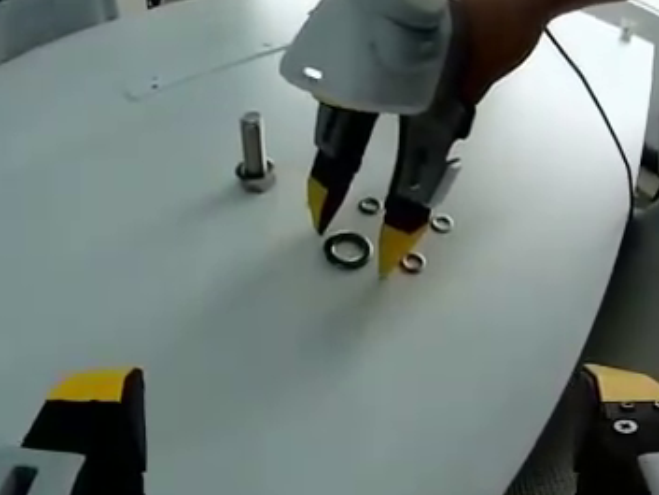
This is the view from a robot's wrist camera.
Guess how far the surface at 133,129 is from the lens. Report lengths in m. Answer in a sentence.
The camera is separated from the surface at 133,129 by 0.409 meters.
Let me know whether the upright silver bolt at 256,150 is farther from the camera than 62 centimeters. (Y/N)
N
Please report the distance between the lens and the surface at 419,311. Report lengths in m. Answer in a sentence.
In camera coordinates, the surface at 419,311 has a depth of 0.257 meters.
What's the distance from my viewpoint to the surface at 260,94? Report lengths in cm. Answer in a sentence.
Looking through the camera, the surface at 260,94 is about 47.4 centimeters away.
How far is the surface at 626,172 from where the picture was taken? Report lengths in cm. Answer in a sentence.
Along the camera's viewing axis, the surface at 626,172 is 38.7 centimeters out.
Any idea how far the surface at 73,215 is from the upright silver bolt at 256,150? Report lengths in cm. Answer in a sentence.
From the surface at 73,215 to the upright silver bolt at 256,150 it is 18.5 centimeters.
